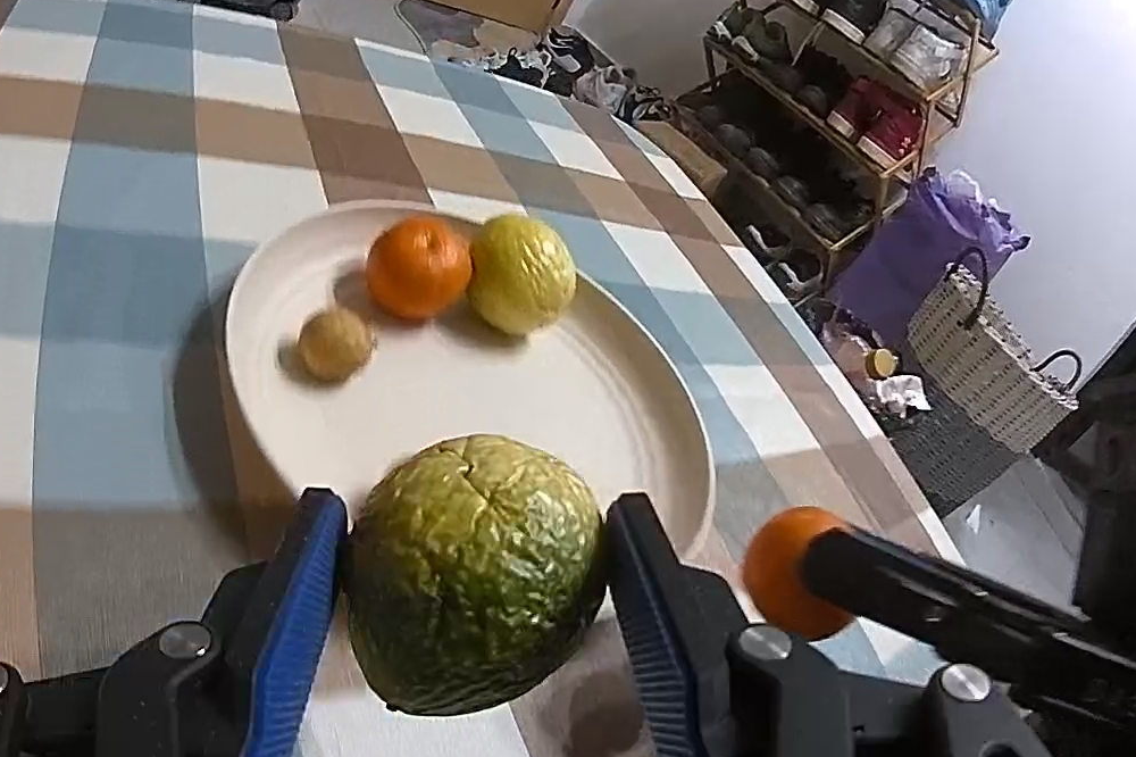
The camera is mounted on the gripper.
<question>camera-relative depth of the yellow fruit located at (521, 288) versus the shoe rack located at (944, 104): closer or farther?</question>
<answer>closer</answer>
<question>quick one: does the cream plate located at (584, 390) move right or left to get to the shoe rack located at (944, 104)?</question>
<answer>right</answer>
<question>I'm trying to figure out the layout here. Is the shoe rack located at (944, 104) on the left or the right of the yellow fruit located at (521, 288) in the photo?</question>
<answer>right</answer>
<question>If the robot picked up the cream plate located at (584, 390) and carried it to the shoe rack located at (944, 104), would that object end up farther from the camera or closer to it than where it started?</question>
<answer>farther</answer>
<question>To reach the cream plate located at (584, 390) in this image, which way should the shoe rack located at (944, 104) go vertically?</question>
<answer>down</answer>
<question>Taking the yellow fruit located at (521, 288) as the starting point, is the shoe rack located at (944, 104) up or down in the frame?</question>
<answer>up</answer>
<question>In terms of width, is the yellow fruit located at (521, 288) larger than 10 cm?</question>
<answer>no</answer>
